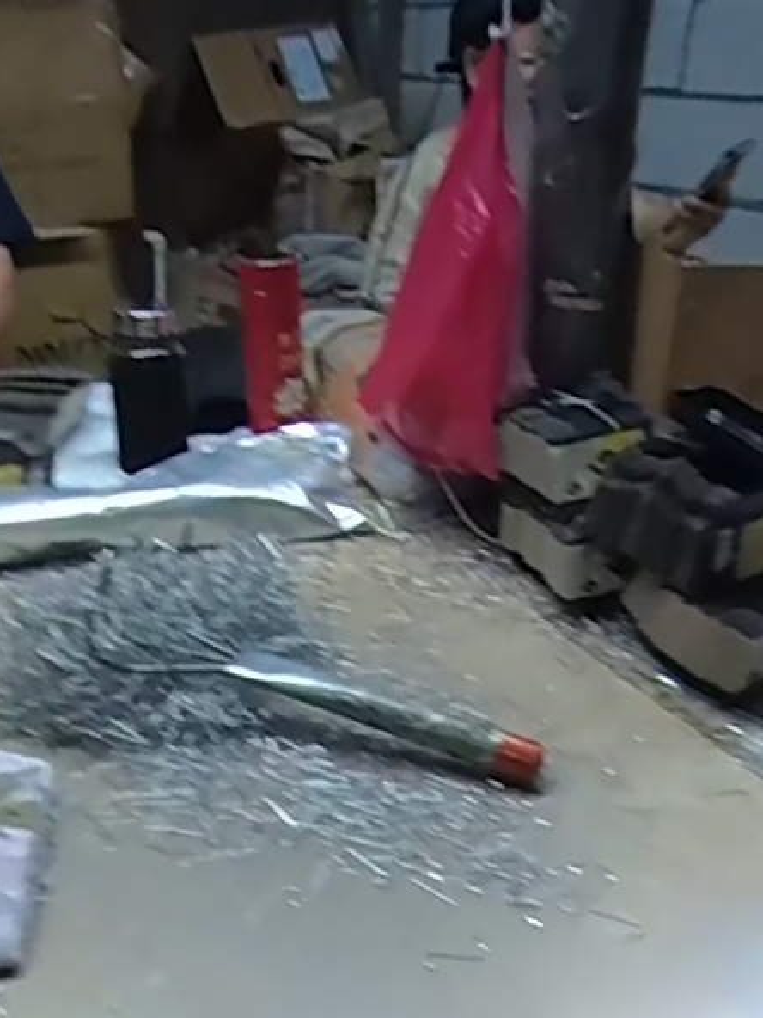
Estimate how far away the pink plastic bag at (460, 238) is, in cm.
83.2
